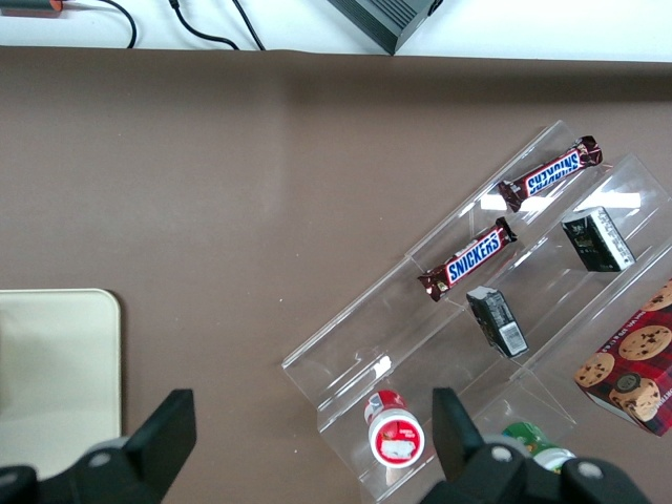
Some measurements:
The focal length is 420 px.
### how far away is the surface at [242, 261] from the camera in this shot
Report lengths in m.
~0.59 m

### how far away is the surface at [517, 128] from the camera in this shot
Report lengths in m.
~0.62 m

### how far away is the surface at [113, 196] from the camera in this shot
Report lengths in m.
~0.59 m

### how far away is the surface at [288, 54] from the camera in this shot
Report lengths in m.
~0.61 m

### how far away is the surface at [316, 229] from the camera in this shot
Report lengths in m.
~0.60 m

